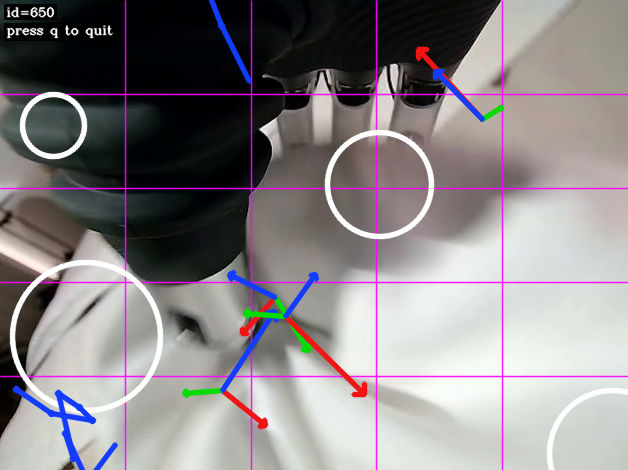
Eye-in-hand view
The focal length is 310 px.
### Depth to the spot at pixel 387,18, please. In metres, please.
around 0.064 m

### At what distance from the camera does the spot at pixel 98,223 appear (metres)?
around 0.081 m

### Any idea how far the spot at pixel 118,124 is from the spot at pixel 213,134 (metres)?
around 0.022 m

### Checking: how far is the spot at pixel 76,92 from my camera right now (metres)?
around 0.067 m

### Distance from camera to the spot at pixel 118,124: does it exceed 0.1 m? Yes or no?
no

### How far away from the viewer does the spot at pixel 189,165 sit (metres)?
around 0.074 m

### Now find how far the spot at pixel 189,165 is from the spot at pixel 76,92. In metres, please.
around 0.027 m

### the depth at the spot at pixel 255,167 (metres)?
around 0.071 m

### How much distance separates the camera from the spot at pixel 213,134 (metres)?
around 0.066 m

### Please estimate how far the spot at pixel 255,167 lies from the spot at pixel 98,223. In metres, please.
around 0.045 m

